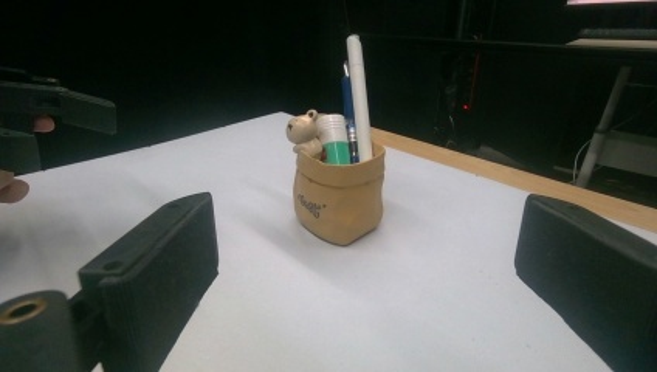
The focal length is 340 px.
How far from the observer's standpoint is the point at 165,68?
1.025 meters

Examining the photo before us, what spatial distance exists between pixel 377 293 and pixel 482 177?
0.236 m

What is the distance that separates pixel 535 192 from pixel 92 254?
464mm

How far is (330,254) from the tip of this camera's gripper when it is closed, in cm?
17.8

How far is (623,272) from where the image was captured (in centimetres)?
6.7

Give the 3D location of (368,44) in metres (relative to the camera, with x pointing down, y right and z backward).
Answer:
(-0.560, 0.153, -1.326)

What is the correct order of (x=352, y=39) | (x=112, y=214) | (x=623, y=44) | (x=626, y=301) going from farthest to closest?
(x=623, y=44), (x=112, y=214), (x=352, y=39), (x=626, y=301)

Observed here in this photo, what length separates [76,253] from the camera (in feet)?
0.942

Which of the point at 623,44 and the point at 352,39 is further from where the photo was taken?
the point at 623,44

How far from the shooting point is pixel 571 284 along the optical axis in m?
0.079

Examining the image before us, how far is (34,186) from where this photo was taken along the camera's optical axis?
15.52 inches

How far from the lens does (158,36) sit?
3.220ft

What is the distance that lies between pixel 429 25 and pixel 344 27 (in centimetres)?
35.7

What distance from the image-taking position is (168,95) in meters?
1.053

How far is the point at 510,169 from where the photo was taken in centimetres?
46.1

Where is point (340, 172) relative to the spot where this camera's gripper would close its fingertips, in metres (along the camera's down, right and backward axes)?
(-0.017, 0.000, -0.144)

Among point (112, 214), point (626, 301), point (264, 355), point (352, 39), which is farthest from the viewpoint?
point (112, 214)

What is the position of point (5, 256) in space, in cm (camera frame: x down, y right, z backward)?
(6.0, -27.3, -28.3)

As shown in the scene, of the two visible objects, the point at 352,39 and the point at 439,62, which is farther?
the point at 439,62

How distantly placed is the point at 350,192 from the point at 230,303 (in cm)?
12.0

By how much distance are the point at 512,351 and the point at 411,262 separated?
0.092 metres

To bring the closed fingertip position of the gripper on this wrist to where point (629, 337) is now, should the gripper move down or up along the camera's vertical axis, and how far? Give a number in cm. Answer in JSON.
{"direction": "down", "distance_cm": 2.3}

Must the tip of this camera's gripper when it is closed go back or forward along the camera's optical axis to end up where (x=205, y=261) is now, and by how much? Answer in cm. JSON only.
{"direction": "back", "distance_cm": 2.8}

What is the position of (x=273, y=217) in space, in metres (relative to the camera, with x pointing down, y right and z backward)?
(0.032, -0.055, -0.335)

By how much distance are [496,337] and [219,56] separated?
118.1 centimetres

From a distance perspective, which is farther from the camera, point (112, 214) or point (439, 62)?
point (439, 62)

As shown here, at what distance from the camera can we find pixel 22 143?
0.188 metres
